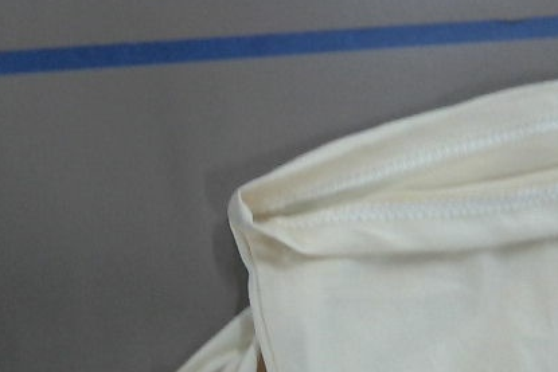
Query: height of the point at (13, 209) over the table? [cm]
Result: Around 0.0 cm.
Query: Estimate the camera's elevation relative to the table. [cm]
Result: Around 24.0 cm.
